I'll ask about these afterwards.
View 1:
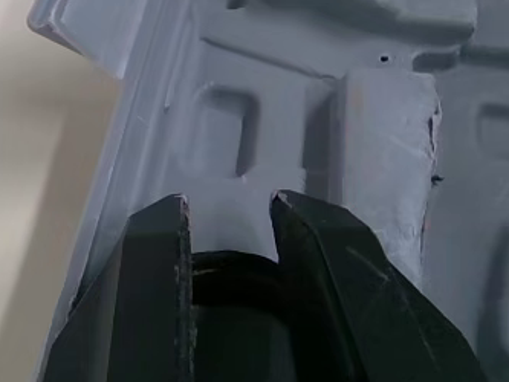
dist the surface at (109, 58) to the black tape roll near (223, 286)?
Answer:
1.9 inches
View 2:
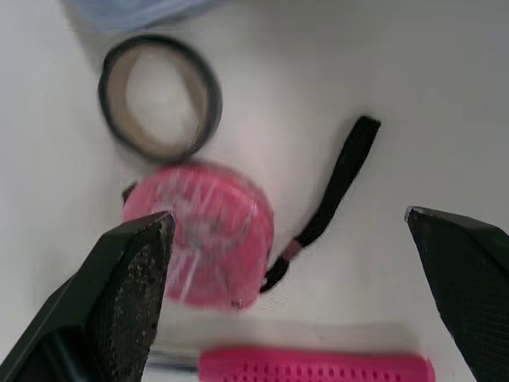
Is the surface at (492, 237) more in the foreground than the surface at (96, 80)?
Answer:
yes
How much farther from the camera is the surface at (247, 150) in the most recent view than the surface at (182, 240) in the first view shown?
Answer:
1.6 inches
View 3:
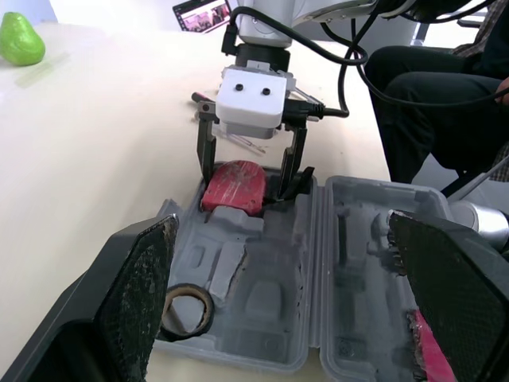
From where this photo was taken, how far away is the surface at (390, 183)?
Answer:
12.4 inches
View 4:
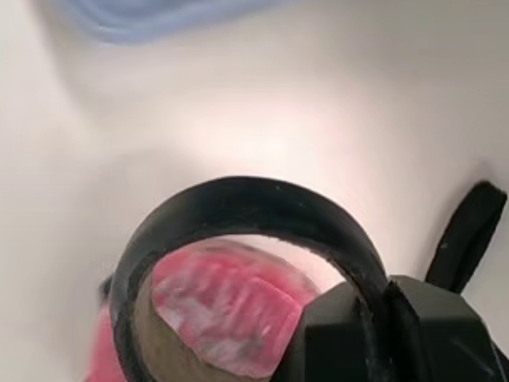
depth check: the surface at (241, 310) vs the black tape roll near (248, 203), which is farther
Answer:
the surface at (241, 310)
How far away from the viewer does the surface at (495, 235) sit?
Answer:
5.3 inches
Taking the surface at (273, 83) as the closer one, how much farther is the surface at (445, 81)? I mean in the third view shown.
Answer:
23.6 inches
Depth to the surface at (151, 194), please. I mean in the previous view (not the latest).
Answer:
12.5 inches
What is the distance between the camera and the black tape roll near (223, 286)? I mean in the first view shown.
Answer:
3.9 inches
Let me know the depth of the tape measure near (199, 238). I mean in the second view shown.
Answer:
4.7 inches
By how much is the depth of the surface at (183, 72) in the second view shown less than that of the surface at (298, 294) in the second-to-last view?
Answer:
4.6 inches
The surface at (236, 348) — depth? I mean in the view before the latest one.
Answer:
7.9 inches
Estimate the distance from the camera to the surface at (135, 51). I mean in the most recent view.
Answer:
5.5 inches
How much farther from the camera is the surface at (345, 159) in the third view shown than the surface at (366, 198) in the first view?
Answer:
10.1 inches
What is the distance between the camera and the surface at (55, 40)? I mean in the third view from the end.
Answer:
4.5 inches
